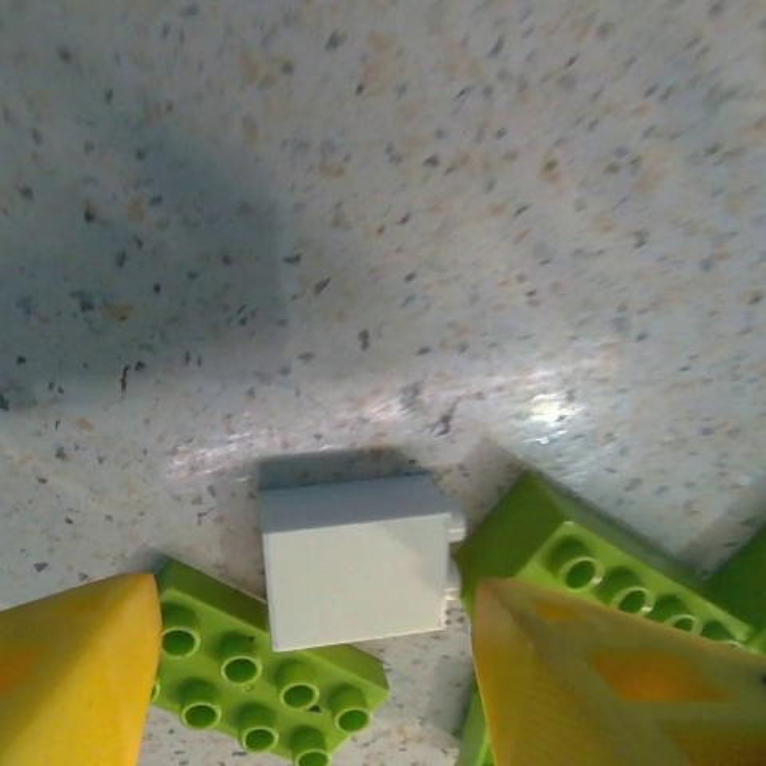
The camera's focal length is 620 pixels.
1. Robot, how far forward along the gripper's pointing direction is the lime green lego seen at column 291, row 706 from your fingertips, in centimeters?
Around 2.5cm forward.
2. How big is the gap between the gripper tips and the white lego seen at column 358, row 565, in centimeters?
About 3.6cm straight-line.
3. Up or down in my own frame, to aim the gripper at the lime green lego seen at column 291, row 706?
The gripper should go down.
